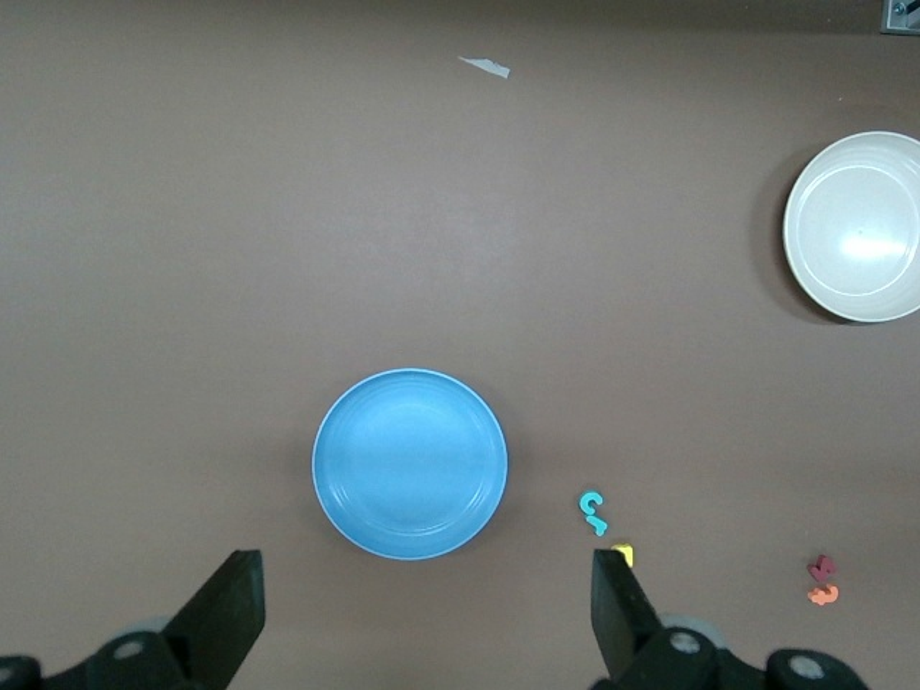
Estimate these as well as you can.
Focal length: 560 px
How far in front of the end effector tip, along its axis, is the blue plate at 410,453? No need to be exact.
0.42 m
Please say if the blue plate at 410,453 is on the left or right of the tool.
Left
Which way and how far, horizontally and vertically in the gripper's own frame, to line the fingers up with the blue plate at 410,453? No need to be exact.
0.05 m left; 0.08 m down
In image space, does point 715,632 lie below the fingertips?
Yes
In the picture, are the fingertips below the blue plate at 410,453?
Yes
